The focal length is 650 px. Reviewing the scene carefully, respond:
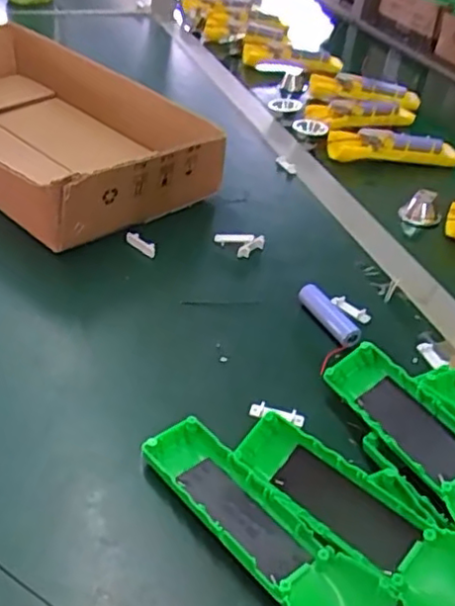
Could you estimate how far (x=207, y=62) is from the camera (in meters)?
1.092

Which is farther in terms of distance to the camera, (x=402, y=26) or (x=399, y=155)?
(x=402, y=26)

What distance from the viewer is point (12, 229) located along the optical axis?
0.619 m

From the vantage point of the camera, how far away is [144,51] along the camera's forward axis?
1.184 m

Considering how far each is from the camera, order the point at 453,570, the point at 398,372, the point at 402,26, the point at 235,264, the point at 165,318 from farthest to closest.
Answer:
the point at 402,26, the point at 235,264, the point at 165,318, the point at 398,372, the point at 453,570

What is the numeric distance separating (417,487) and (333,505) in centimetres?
5.1

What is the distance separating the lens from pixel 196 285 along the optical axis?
0.568 m

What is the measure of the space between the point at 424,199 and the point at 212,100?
399 millimetres

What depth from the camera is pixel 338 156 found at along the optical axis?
817mm

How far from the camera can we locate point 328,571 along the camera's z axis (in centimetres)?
34.6

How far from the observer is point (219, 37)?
1.163m

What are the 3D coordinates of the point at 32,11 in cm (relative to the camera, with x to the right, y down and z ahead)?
(-37.0, -55.2, 121.1)

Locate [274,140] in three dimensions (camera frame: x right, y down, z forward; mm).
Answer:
(60, -208, 834)

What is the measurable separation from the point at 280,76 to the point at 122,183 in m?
0.591

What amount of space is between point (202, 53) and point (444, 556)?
0.981 m

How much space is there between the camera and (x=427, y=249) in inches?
28.14

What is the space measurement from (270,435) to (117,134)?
19.58 inches

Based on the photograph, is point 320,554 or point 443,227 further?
point 443,227

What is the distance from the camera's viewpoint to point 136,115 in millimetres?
751

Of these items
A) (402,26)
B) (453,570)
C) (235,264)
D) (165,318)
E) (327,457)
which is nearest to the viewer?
(453,570)

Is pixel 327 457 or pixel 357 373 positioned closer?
pixel 327 457

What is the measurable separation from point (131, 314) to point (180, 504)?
0.633ft

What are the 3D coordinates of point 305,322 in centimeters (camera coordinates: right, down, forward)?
(6.4, 1.6, 53.9)
